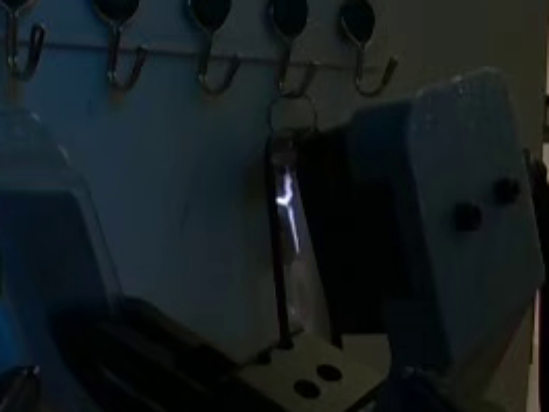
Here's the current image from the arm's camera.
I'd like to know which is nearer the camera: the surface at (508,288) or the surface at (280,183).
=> The surface at (508,288).
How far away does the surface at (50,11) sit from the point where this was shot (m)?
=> 0.278 m.
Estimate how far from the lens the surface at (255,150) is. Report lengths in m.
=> 0.342 m.
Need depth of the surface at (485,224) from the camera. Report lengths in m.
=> 0.169 m.
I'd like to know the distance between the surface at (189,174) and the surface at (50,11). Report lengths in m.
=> 0.078 m.
